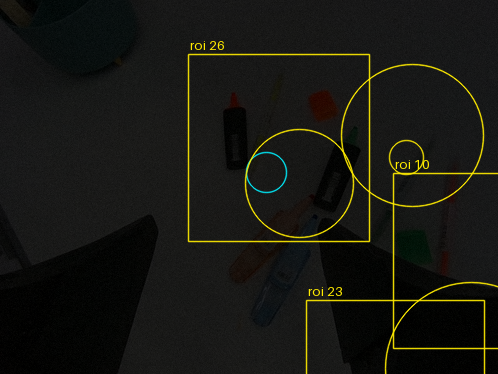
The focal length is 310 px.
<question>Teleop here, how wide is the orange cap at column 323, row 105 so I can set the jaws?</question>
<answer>0.03 m</answer>
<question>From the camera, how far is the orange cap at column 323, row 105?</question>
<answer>0.35 m</answer>
